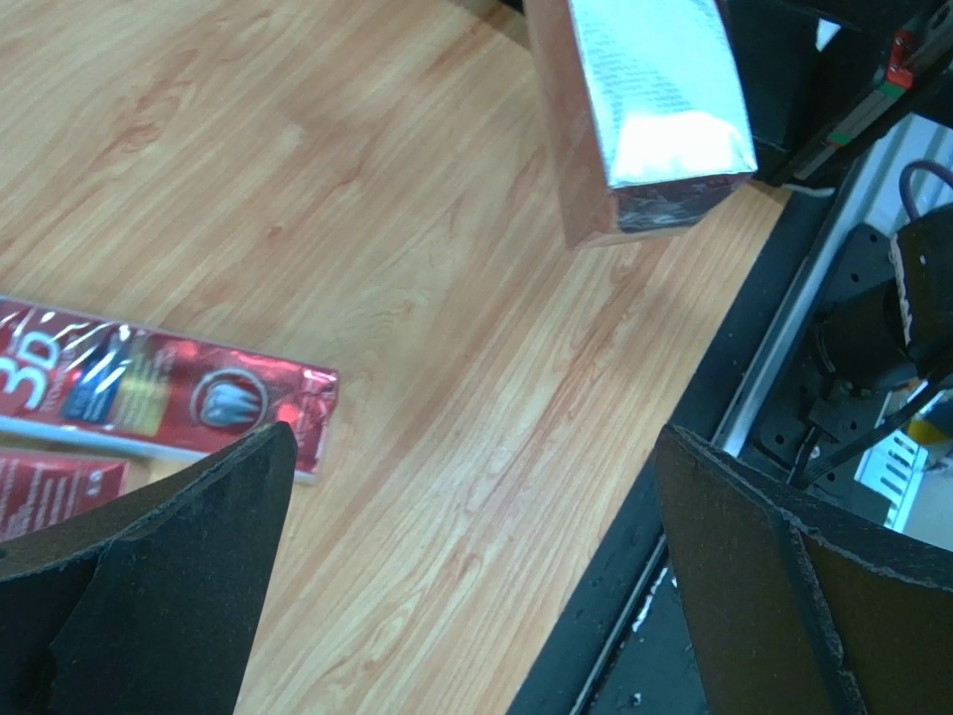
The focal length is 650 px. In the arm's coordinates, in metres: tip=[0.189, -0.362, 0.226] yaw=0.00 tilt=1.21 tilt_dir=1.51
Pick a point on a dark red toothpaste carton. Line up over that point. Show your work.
Dark red toothpaste carton: at (12, 365)
Spot straight below the gripper: (404, 524)
Error right in the image ≈ -0.188 m
Error up in the image ≈ 0.061 m
Image right, in the arm's axes = (cos(yaw), sin(yaw)) = (cos(0.00), sin(0.00)) = (1.000, 0.000)
Image up, in the arm's axes = (-sin(yaw), cos(yaw)) = (0.000, 1.000)
Move = error right * image right + error up * image up = -0.188 * (1.000, 0.000) + 0.061 * (0.000, 1.000) = (-0.188, 0.061) m
Goal = tip + move = (0.189, -0.362) + (-0.188, 0.061) = (0.001, -0.301) m
Distance to move = sqrt((-0.188)^2 + 0.061^2) = 0.198 m
Lined up already (within 0.02 m)? 0.198 >= 0.02, so no
